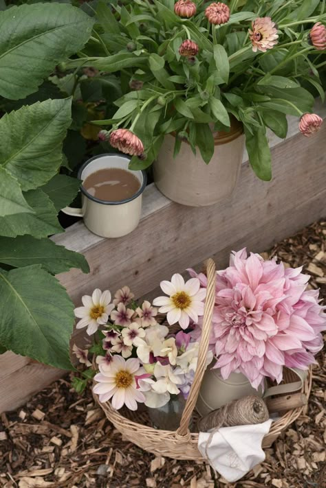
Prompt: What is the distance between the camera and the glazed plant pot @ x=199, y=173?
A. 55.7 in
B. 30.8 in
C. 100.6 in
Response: A

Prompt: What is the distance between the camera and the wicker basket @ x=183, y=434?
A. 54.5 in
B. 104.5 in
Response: A

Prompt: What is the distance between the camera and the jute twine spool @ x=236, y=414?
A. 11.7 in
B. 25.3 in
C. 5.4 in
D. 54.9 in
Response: D

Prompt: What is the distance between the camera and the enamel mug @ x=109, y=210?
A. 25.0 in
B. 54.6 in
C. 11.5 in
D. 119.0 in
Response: B

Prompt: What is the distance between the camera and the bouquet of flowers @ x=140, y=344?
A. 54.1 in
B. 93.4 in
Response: A

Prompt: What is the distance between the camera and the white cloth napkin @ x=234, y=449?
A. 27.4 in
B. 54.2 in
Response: B

